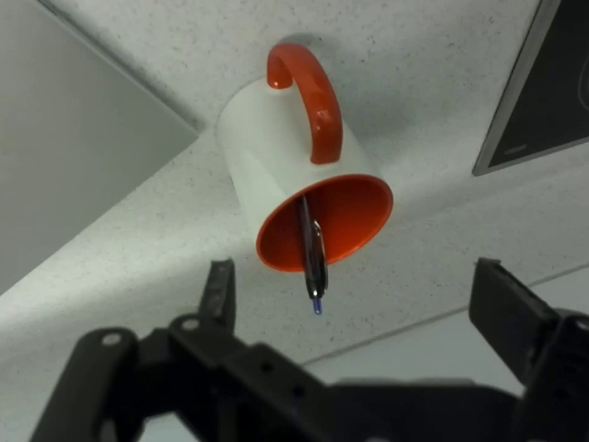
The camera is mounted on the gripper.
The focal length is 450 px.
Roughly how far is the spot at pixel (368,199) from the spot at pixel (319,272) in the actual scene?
5.3 centimeters

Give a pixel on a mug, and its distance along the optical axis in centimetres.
(268,140), 25.1 centimeters

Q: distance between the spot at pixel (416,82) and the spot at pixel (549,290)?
25.0 centimeters

